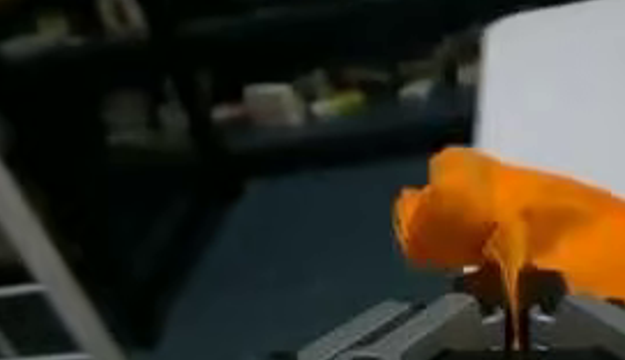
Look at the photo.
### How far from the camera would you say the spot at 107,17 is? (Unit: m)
2.131

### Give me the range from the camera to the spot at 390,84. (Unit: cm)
203.4

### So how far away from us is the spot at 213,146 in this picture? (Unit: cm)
201.7

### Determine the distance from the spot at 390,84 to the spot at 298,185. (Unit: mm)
362

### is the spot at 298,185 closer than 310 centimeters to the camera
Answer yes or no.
Yes

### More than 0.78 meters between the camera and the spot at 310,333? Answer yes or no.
Yes

